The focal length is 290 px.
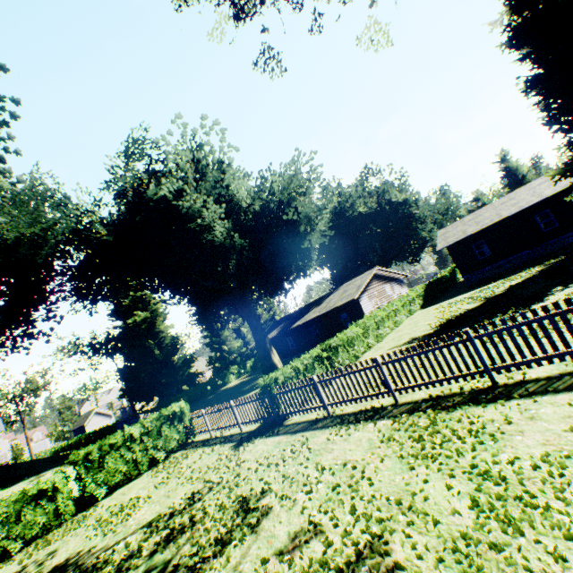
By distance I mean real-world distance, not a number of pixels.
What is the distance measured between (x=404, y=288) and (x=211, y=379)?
95.1ft

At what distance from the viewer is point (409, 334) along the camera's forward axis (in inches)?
692

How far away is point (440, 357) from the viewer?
10508mm

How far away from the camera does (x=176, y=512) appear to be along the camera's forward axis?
7.59m

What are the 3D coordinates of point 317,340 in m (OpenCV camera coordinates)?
(3.69, 6.47, 34.22)

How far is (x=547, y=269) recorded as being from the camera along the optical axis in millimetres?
18516

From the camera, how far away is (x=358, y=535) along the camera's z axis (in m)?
4.10

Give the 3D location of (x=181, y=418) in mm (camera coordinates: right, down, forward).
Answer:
(-5462, 6856, 14875)

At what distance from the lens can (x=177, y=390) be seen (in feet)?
149

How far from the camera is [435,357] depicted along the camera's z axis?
7527 millimetres

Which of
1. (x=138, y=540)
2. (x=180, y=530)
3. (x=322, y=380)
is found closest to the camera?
(x=180, y=530)

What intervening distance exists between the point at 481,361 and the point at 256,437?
813cm

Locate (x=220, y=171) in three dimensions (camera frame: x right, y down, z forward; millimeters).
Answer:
(-5983, -10459, 26047)

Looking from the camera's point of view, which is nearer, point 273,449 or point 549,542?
point 549,542

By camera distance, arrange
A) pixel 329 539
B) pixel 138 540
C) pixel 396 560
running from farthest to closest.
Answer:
pixel 138 540, pixel 329 539, pixel 396 560

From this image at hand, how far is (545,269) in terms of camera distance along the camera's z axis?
18.3 m

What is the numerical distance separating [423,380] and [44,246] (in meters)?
28.2

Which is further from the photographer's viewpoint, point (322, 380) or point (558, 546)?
point (322, 380)

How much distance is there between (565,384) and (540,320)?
1303 mm

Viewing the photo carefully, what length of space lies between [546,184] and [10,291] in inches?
1815

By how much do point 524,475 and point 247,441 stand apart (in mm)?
8839

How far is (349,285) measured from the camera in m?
33.4
